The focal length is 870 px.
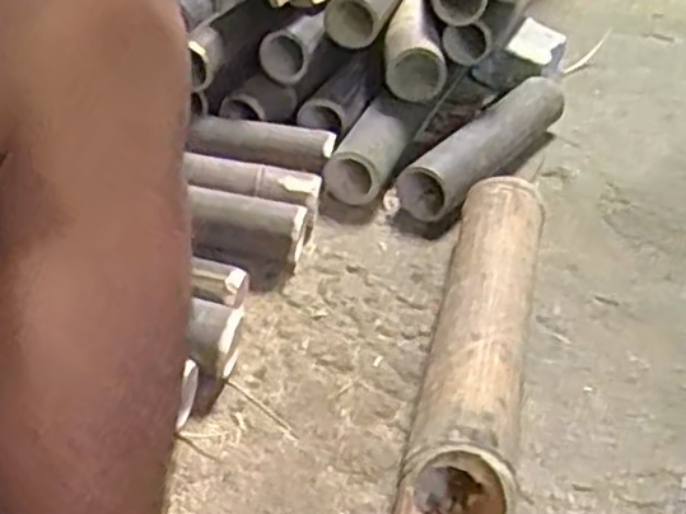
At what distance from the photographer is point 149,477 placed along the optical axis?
1.264 ft

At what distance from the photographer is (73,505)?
367 mm

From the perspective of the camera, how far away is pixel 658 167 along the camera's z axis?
3.691ft

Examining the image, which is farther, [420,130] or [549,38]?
[549,38]

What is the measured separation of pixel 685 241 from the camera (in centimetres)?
97.3

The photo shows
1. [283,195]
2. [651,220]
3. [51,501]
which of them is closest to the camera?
[51,501]

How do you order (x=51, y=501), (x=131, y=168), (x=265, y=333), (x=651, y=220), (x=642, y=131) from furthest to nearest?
(x=642, y=131), (x=651, y=220), (x=265, y=333), (x=51, y=501), (x=131, y=168)

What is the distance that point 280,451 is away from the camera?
2.260 feet

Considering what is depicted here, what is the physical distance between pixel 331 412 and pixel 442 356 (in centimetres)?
10.9

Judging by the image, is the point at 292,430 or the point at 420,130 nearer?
the point at 292,430

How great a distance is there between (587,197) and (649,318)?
182 mm

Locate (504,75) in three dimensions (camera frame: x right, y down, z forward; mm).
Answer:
(220, -247, 1200)

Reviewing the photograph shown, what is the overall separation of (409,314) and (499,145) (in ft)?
0.940

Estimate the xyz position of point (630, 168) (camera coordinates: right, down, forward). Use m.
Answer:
(0.358, -0.110, 1.106)

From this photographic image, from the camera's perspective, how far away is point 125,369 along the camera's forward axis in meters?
0.359

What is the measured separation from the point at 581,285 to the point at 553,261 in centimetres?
3.8

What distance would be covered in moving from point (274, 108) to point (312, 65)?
9.1 centimetres

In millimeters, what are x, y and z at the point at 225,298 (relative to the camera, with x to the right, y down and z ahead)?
(-102, 36, 756)

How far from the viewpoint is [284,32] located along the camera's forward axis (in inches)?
38.59

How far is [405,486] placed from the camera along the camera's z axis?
0.594 metres

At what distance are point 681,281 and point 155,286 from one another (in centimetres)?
69.9

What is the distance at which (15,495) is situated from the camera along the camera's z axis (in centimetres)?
36.2

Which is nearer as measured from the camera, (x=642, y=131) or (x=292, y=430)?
(x=292, y=430)
